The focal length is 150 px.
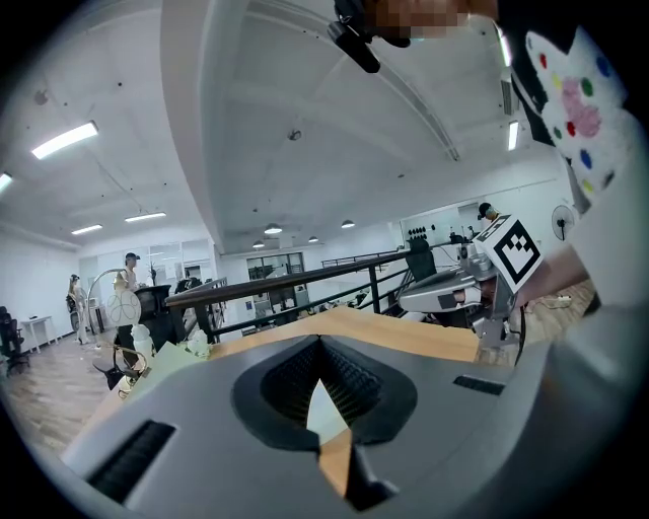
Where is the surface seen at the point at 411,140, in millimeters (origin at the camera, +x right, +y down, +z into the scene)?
(2219, -2980, 2914)

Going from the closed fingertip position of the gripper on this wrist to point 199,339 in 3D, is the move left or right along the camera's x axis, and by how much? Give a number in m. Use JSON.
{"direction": "left", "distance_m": 0.542}

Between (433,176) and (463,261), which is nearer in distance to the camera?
(463,261)

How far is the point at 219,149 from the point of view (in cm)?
224.1

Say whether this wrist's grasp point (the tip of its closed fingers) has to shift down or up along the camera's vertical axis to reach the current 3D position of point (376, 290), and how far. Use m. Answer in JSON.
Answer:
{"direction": "down", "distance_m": 0.262}

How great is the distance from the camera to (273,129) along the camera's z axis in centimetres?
222.0

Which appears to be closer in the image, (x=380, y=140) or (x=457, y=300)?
(x=457, y=300)

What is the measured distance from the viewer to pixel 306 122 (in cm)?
221.7

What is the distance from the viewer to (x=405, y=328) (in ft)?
1.848

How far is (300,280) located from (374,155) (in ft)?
13.398

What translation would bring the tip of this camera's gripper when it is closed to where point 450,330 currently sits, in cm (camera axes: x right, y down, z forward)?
(47.7, 21.8, 33.4)

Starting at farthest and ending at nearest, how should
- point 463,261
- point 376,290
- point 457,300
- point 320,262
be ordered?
point 320,262
point 376,290
point 463,261
point 457,300

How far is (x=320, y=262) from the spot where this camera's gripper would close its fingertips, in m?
6.510

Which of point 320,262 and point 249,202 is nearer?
point 249,202

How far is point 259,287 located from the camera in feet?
2.864

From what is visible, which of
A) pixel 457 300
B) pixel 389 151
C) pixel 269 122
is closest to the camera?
pixel 457 300

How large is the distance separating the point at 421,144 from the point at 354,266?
13.933 feet

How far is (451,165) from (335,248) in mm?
5453

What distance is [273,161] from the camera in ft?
10.066

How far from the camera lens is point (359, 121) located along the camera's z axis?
7.688ft

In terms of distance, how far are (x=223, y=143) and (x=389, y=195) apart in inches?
215.66

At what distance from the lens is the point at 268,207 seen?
16.631 feet

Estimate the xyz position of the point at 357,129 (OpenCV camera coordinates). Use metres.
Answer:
(0.728, -2.708, 2.557)

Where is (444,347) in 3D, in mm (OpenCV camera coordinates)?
(393, 284, 371)

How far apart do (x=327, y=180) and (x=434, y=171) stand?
3.672 metres

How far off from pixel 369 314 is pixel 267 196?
4694 mm

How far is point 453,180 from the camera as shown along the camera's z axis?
12.905ft
